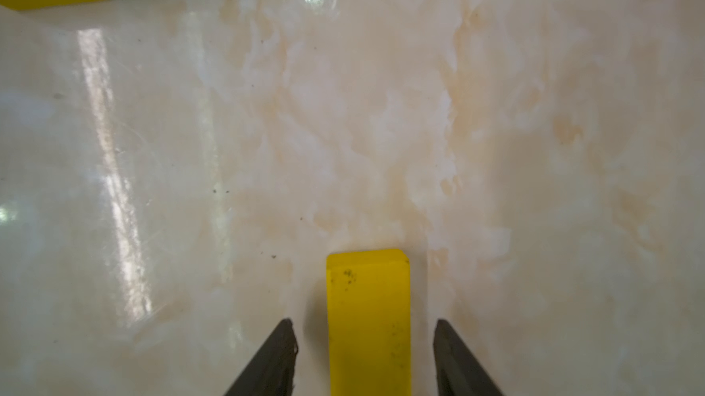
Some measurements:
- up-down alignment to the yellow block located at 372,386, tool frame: Down 0.006m
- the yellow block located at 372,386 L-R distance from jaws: Right 0.001m
